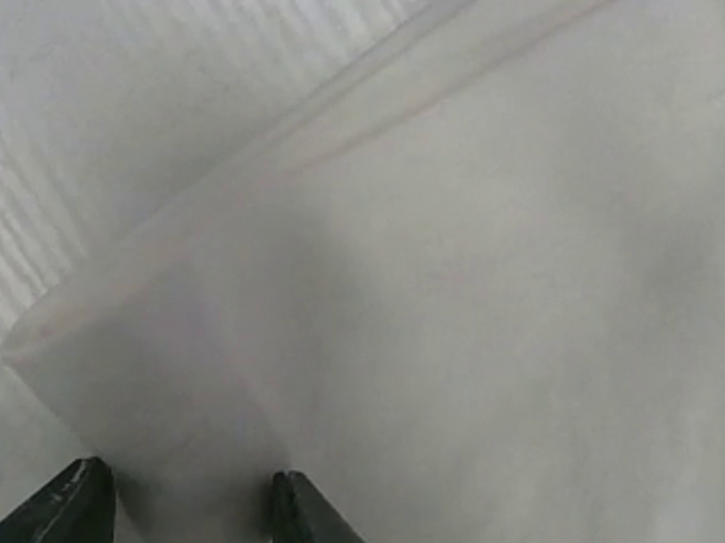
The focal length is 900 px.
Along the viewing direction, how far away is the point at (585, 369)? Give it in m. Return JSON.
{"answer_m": 0.15}
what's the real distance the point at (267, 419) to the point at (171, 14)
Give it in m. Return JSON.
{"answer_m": 0.06}
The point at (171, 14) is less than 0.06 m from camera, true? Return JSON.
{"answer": false}
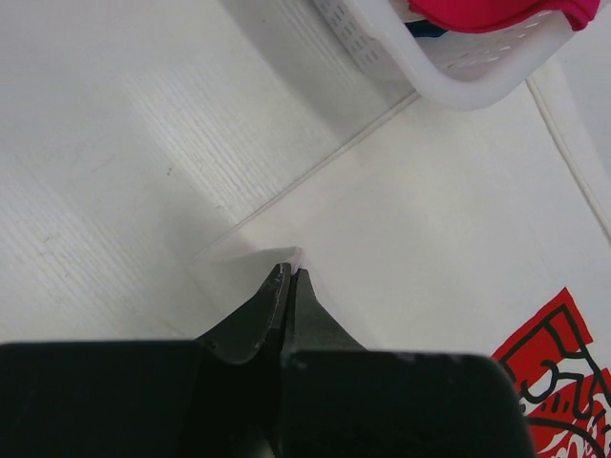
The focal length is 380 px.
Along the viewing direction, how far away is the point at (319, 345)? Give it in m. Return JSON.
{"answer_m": 0.08}
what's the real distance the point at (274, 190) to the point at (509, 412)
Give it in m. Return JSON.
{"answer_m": 0.24}
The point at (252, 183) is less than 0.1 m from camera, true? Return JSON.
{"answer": false}
